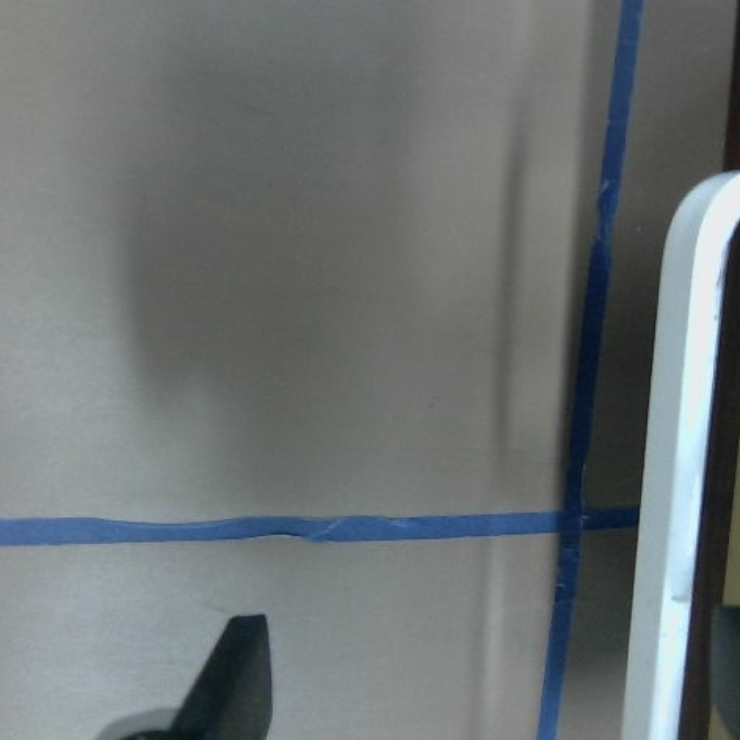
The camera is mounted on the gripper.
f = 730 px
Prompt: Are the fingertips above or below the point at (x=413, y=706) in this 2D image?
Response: above

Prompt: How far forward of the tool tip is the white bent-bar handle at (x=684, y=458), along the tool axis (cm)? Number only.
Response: 1.7

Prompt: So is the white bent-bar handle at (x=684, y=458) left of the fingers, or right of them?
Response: right

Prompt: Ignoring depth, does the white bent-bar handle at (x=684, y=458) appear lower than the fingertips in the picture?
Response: no

